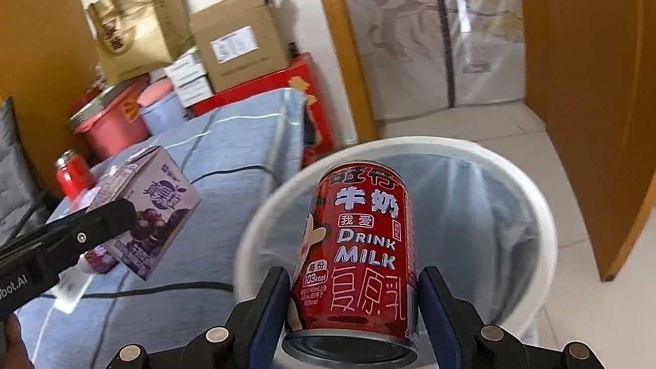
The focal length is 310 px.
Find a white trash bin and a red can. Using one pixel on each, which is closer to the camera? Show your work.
White trash bin: at (482, 219), depth: about 27.0 cm
Red can: at (354, 303), depth: about 9.6 cm
Depths: 9.6 < 27.0
Closer to the camera: red can
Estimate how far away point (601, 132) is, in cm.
58.6
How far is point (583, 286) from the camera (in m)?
0.598
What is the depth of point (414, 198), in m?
0.318
